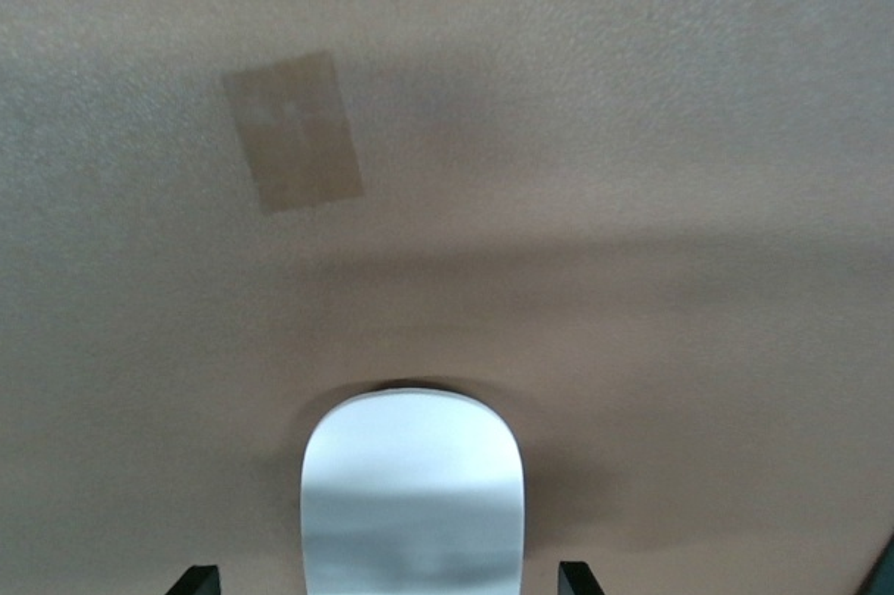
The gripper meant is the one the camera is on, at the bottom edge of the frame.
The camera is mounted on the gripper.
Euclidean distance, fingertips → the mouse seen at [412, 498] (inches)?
1.2 in
